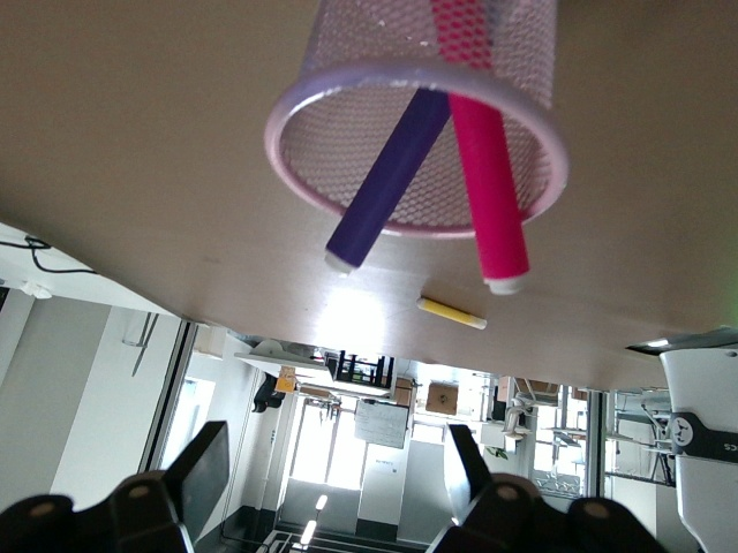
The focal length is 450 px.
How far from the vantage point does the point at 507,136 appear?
0.148m

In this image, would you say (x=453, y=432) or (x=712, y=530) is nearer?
(x=453, y=432)

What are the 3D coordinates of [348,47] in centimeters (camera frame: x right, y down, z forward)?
(-0.6, -6.1, 11.7)

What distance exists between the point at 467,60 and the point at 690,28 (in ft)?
0.406

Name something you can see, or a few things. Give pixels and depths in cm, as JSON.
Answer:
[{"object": "purple pen", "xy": [388, 172], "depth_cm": 15.3}, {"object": "magenta pen", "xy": [484, 172], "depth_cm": 13.6}]

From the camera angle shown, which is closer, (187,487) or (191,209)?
(187,487)

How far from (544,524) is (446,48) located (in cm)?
12.0

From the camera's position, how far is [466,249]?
16.77 inches

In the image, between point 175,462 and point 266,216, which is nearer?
point 175,462

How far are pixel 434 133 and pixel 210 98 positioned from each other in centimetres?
17.9

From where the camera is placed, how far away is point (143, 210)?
0.479 m

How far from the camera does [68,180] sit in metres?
0.435

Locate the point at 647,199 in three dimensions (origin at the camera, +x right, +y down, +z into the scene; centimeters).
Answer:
(18.2, -5.2, 29.3)

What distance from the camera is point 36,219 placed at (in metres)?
0.585

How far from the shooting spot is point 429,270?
501 millimetres

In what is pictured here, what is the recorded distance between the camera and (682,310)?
48.5cm

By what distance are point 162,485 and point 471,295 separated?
0.490 m

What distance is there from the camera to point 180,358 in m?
1.247
